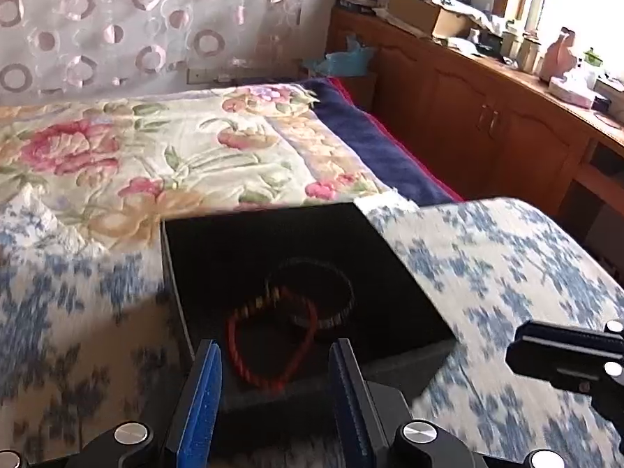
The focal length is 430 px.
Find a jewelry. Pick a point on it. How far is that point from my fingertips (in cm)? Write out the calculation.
Where the fingertips would meet: at (276, 356), depth ~ 13.1 cm
Jewelry: at (276, 294), depth ~ 26.3 cm
Forward = object depth - fingertip depth = 26.3 - 13.1 = 13.2 cm
Right of the fingertips ~ 0.0 cm
Down from the fingertips ~ -0.4 cm
Distance = sqrt(forward**2 + right**2 + down**2) = sqrt(13.2**2 + 0.0**2 + (-0.4)**2) = 13.2 cm
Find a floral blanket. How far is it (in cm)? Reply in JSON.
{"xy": [42, 338], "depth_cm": 23.0}
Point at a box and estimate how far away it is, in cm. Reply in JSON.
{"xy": [419, 13], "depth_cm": 154.9}
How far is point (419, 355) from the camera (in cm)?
18.7
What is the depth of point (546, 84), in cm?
129.3
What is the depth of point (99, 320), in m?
0.248
